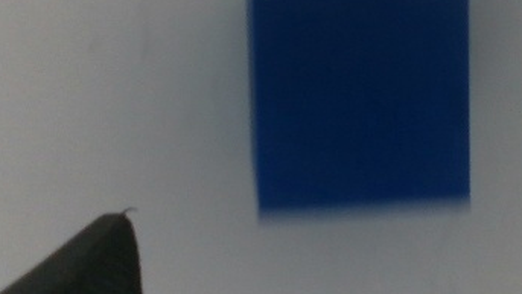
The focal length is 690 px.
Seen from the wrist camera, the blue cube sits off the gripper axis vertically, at 1.1 centimetres up.
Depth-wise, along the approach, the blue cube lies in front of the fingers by 4.8 centimetres.
